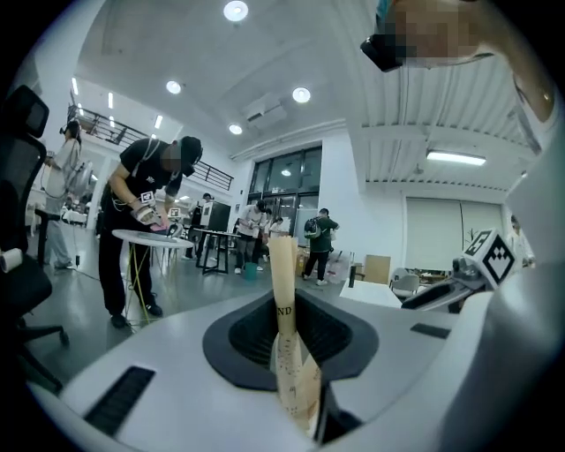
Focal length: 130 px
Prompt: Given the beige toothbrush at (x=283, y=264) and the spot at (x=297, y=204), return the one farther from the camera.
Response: My answer is the spot at (x=297, y=204).

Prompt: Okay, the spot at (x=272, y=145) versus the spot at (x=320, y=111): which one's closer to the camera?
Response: The spot at (x=320, y=111), by the look of it.

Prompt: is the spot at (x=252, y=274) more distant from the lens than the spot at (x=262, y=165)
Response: nope

